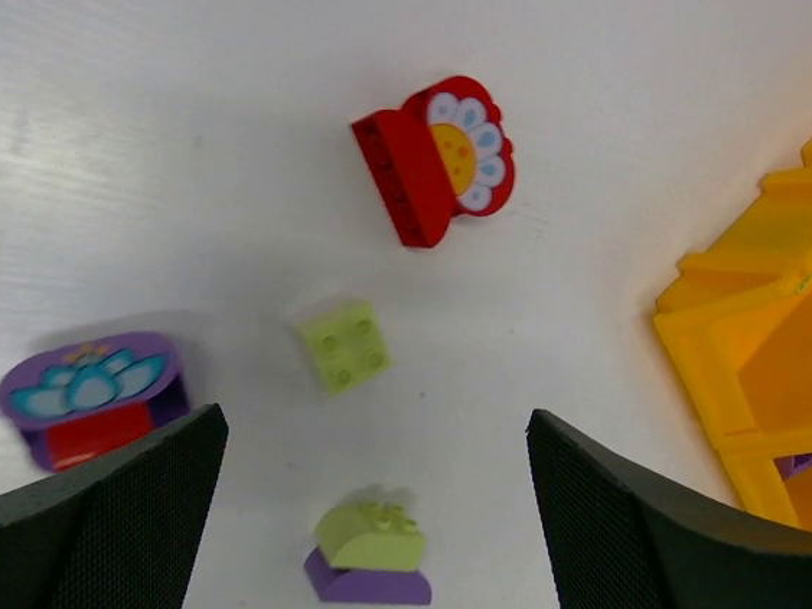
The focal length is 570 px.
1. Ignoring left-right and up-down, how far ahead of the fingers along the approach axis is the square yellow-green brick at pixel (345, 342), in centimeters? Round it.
7 centimeters
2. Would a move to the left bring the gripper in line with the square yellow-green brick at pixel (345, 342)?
yes
